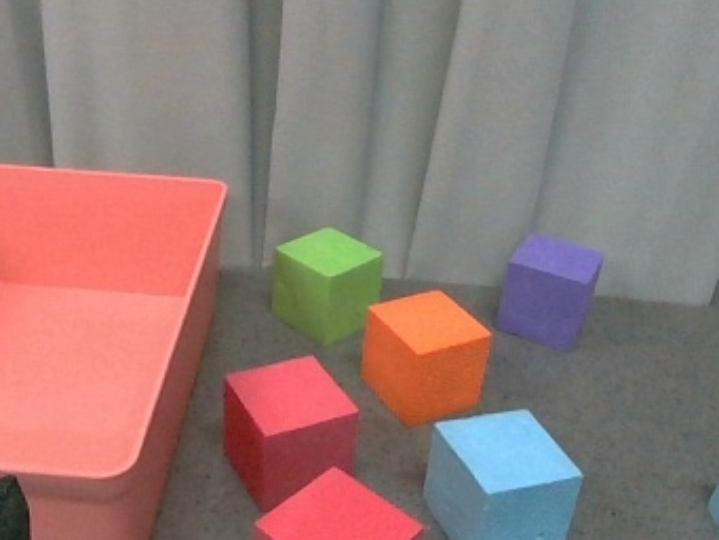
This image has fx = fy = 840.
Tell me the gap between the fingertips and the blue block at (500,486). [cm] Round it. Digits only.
35
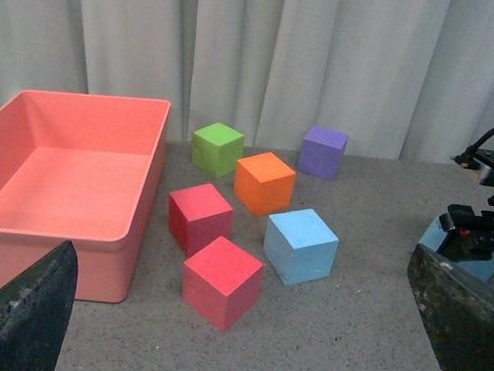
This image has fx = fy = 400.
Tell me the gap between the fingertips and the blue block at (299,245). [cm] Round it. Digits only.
34
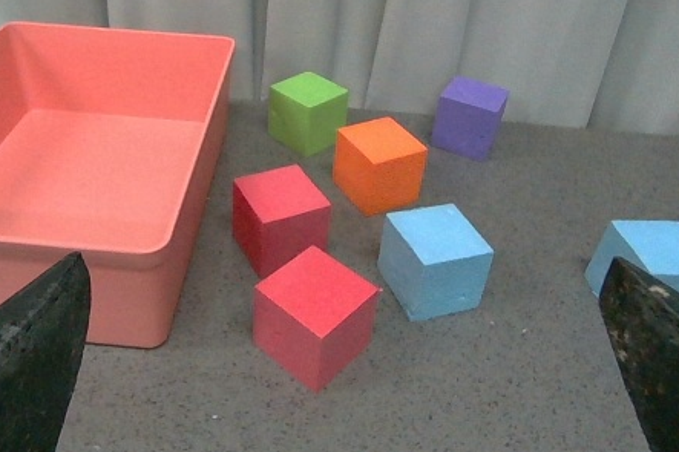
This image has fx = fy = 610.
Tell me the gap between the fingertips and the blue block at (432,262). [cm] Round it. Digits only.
34
